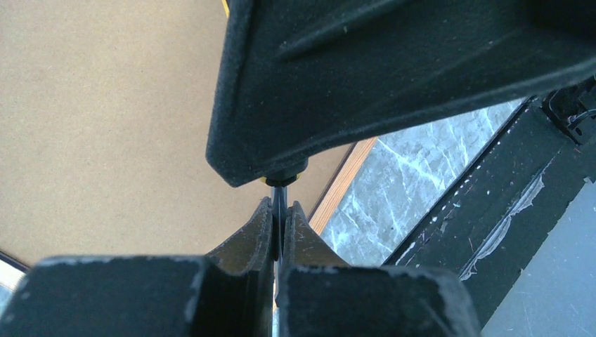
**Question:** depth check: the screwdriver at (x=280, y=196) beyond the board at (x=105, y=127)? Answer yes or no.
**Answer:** no

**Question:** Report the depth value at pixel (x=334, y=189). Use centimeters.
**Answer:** 28 cm

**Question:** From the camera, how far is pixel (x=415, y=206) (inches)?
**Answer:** 12 in

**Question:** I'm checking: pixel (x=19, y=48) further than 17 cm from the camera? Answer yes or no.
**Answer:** yes

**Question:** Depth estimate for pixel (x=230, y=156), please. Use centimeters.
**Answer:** 7 cm

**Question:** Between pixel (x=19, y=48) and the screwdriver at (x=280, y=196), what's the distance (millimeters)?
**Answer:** 286 mm

